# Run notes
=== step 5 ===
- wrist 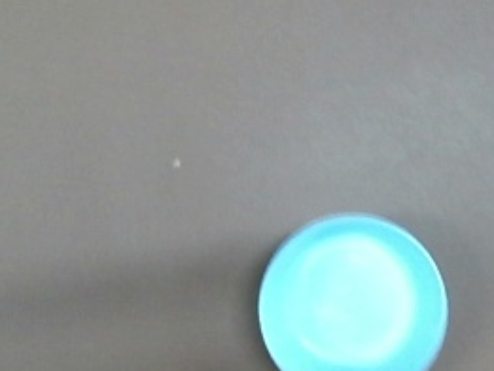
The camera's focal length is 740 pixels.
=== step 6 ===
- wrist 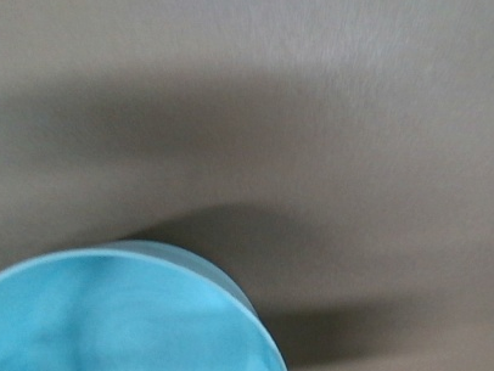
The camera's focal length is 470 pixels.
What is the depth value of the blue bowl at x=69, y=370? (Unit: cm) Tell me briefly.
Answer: 20.2 cm or so.
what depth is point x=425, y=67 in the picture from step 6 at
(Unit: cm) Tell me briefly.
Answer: Maybe 17.5 cm.
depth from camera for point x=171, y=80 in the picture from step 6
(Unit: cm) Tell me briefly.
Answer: Somewhere near 18.2 cm.
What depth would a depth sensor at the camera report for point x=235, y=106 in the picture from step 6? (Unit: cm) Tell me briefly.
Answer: About 18.2 cm from the camera.
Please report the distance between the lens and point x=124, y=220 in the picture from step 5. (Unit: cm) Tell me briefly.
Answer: The camera is 51.8 cm from point x=124, y=220 in the picture from step 5.
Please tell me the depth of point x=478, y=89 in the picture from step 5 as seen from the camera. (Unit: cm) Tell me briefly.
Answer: Somewhere near 49.5 cm.
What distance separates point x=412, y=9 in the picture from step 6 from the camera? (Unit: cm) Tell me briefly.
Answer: I'd say 17.2 cm.
